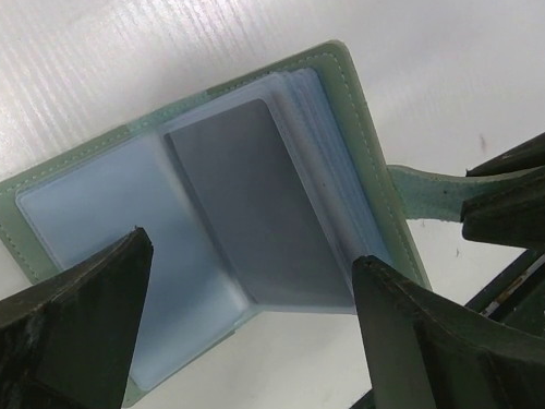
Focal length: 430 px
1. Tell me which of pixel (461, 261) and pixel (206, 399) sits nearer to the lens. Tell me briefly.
That's pixel (206, 399).
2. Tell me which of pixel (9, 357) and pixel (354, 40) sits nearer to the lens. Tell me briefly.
That's pixel (9, 357).
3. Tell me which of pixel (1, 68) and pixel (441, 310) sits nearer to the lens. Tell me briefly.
That's pixel (441, 310).
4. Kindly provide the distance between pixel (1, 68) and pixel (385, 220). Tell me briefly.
I'd say 142 mm.
